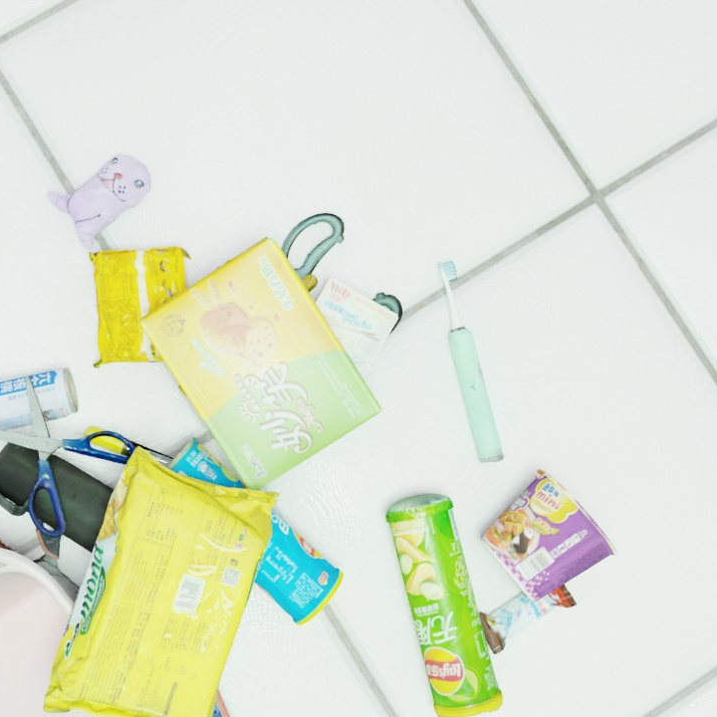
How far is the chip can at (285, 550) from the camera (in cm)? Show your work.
Edge pixels: (174, 458), (326, 604)
True size across the line of sight ≈ 21.6 cm
Size in the image = √((326 − 174)² + (604 − 458)²) = 211 px
Focal length ≈ 910 px
Depth = focal length × true size / size in the image = 910 × 21.6 / 211 = 93.2 cm
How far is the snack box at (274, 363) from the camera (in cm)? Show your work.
Edge pixels: (206, 275), (318, 453)
True size across the line of sight ≈ 21.2 cm
Size in the image = √((318 − 206)² + (453 − 275)²) = 210 px
Depth = focal length × true size / size in the image = 910 × 21.2 / 210 = 91.9 cm
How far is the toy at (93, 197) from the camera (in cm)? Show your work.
Edge pixels: (72, 220), (146, 166)
True size across the line of sight ≈ 9.9 cm
Size in the image = √((146 − 72)² + (220 − 166)²) = 92 px
Depth = focal length × true size / size in the image = 910 × 9.9 / 92 = 97.9 cm
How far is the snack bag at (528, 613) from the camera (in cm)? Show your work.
Edge pixels: (485, 637), (565, 587)
True size across the line of sight ≈ 10.0 cm
Size in the image = √((565 − 485)² + (637 − 587)²) = 94 px
Depth = focal length × true size / size in the image = 910 × 10.0 / 94 = 96.8 cm
